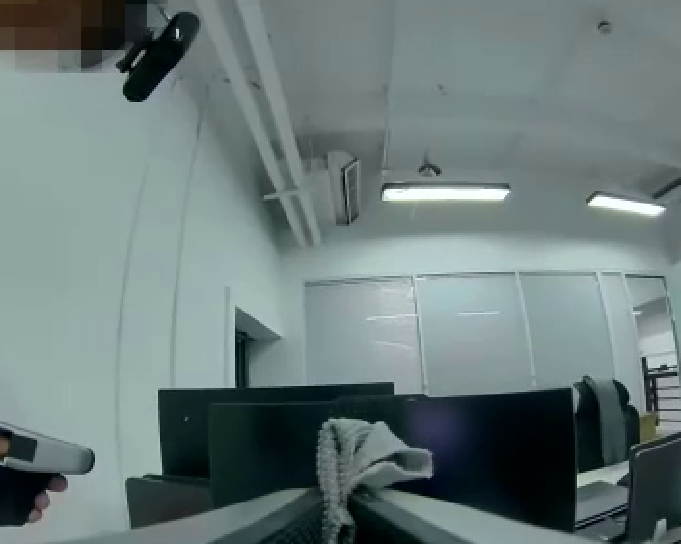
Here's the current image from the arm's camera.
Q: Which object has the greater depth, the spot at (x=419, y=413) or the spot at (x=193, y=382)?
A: the spot at (x=193, y=382)
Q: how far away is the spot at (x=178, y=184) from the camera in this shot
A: 139 cm
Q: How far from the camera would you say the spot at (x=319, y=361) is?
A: 283 cm
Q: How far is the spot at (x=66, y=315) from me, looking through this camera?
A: 66 cm
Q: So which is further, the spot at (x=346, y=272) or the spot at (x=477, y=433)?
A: the spot at (x=346, y=272)
